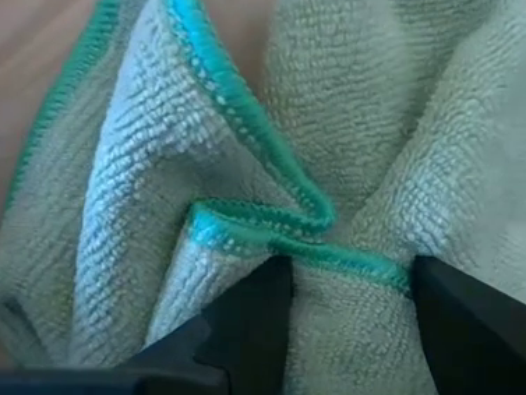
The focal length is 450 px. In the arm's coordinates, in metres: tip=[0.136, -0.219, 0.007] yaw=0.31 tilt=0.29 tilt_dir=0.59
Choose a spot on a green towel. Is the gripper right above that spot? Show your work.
Green towel: pixel (342, 306)
Spot straight below the gripper: (352, 274)
Error right in the image ≈ -0.006 m
Error up in the image ≈ -0.003 m
Image right, in the arm's axes = (cos(yaw), sin(yaw)) = (cos(0.31), sin(0.31)) = (0.952, 0.305)
Image up, in the arm's axes = (-sin(yaw), cos(yaw)) = (-0.305, 0.952)
Move = error right × image right + error up × image up = -0.006 × (0.952, 0.305) + (-0.003) × (-0.305, 0.952) = (-0.005, -0.005) m
Goal = tip + move = (0.136, -0.219) + (-0.005, -0.005) = (0.131, -0.224) m
Length of the move = √((-0.005)² + (-0.005)²) = 0.007 m
Lined up (within 0.02 m)? 0.007 < 0.02, so yes
